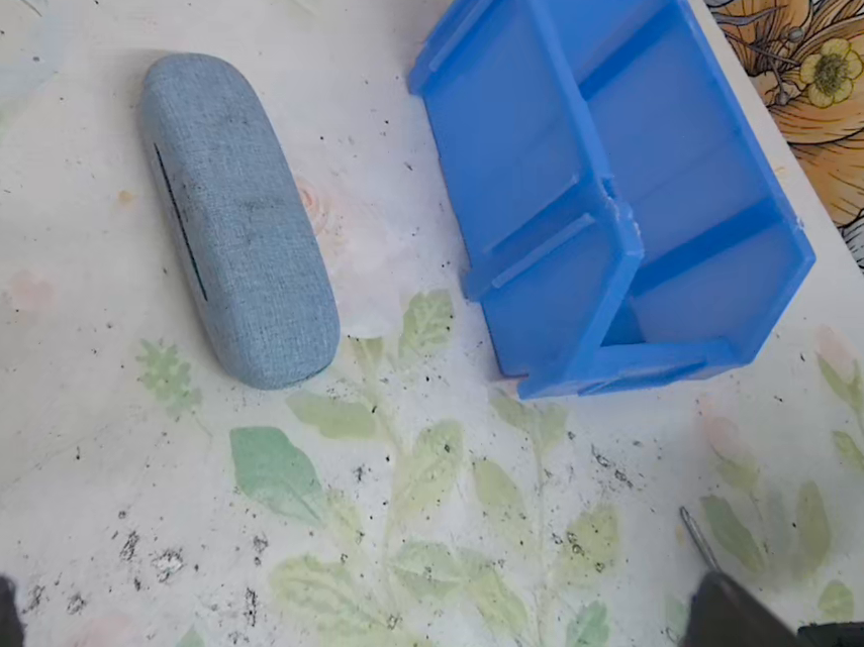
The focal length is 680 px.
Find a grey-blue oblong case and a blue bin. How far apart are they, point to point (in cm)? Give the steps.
Grey-blue oblong case: at (237, 219), depth ~ 30.0 cm
Blue bin: at (608, 265), depth ~ 30.3 cm
Difference across the image ~ 16.6 cm
Depth difference = 30.3 - 30.0 = 0.3 cm
Total distance = sqrt(difference across the image**2 + depth difference**2) = sqrt(16.6**2 + 0.3**2) = 16.6 cm
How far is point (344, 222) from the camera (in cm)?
37.7
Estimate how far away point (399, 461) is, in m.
0.326
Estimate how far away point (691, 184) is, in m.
0.426
